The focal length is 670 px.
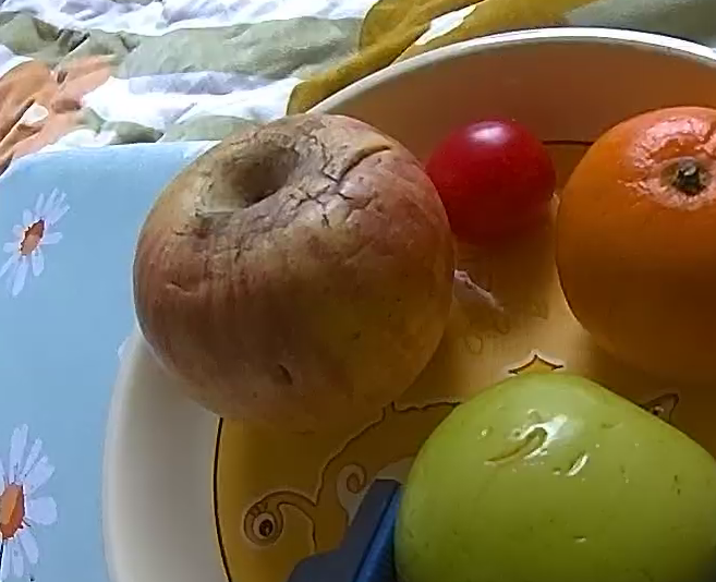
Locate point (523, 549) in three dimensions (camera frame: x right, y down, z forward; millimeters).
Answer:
(21, 35, 84)

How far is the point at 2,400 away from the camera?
0.26 m

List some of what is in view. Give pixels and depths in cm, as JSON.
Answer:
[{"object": "green apple", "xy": [563, 542], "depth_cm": 8.3}, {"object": "red cherry tomato", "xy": [490, 179], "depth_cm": 15.6}, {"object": "wrinkled brownish apple", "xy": [293, 271], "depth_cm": 11.7}]

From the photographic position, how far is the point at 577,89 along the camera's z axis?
0.529 ft

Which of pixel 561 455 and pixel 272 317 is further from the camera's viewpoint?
pixel 272 317

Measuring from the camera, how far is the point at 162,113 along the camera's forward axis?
67.5 centimetres

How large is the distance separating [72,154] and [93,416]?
157 millimetres

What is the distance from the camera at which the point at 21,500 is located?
22.7cm

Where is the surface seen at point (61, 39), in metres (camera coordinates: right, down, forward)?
(-0.464, -0.362, 0.880)

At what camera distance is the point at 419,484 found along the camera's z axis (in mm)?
102

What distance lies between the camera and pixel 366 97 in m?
0.18

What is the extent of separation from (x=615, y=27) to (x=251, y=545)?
1.349 ft

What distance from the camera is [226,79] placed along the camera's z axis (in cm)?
64.2

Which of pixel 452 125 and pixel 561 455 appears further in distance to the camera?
pixel 452 125

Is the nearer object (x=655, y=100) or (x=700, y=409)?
(x=700, y=409)

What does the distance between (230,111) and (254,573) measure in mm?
514

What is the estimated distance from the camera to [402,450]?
15.7 cm

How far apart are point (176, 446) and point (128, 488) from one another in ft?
0.06
